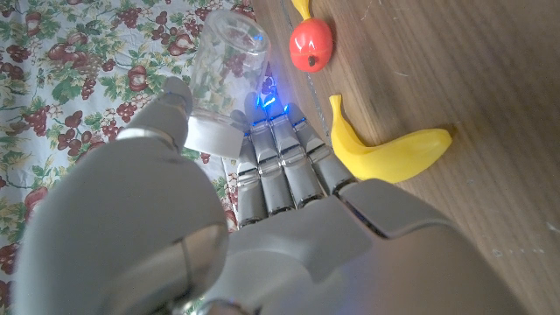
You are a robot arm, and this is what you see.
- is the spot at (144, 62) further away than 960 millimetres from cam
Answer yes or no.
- No.
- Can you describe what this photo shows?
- A grey and silver robotic hand reaches over a wooden surface partly covered by a fruit-patterned cloth. Near its fingers is a clear container with a white lid, with a yellow banana and a round red object off to the other side. A bright blue light shows around the fingertips.
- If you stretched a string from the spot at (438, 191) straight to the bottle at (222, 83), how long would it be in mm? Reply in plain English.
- About 184 millimetres.
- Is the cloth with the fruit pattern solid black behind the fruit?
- No, the cloth has a pale, whitish background behind the fruit.
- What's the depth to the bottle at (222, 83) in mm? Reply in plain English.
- It's roughly 126 millimetres from the lens.
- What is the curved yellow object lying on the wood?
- It is a banana, probably a toy one.
